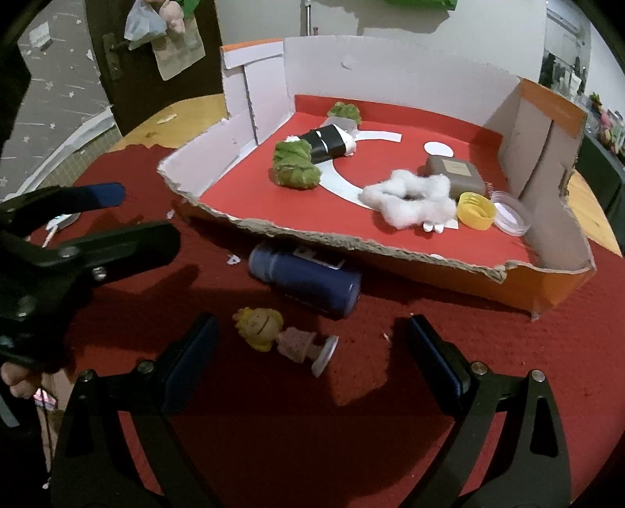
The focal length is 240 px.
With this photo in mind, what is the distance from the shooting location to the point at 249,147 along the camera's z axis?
22.4cm

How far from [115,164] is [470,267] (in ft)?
1.519

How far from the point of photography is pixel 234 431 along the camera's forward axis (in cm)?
8.5

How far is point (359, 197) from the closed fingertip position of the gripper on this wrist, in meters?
0.086

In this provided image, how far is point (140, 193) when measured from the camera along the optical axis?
0.212 metres

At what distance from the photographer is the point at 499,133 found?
180 mm

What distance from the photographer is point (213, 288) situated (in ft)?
0.442

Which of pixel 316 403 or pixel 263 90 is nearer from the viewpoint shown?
pixel 316 403

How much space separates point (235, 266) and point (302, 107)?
22.6cm

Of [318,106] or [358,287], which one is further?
[318,106]

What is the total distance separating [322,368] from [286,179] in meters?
0.128

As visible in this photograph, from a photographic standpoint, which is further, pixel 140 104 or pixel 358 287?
pixel 140 104

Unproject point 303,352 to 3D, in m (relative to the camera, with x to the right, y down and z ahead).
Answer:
(-0.003, 0.045, 0.098)

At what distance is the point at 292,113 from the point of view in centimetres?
27.1

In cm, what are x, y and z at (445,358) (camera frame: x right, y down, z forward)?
(5.0, 4.0, 7.2)

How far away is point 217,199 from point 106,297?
0.402 ft

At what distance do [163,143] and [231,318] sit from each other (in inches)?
12.93

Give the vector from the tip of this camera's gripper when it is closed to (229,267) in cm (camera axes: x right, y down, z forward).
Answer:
(-5.1, -2.5, 1.3)

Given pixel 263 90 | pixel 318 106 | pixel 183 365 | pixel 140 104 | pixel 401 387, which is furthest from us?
pixel 140 104

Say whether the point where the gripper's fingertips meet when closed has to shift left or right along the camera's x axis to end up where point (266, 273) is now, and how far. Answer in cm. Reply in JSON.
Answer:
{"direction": "left", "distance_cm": 2.4}

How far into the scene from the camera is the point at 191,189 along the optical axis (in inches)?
6.73

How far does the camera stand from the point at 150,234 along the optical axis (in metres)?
0.075

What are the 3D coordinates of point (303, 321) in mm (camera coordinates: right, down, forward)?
(-3, 37, 119)

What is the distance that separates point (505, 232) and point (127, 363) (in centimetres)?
26.8

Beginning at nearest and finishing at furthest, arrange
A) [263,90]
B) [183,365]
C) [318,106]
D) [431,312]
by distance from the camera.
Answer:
1. [183,365]
2. [431,312]
3. [263,90]
4. [318,106]

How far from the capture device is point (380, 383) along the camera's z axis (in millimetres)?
96

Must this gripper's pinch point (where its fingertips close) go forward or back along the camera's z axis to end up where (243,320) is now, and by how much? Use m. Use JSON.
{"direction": "back", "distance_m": 0.023}
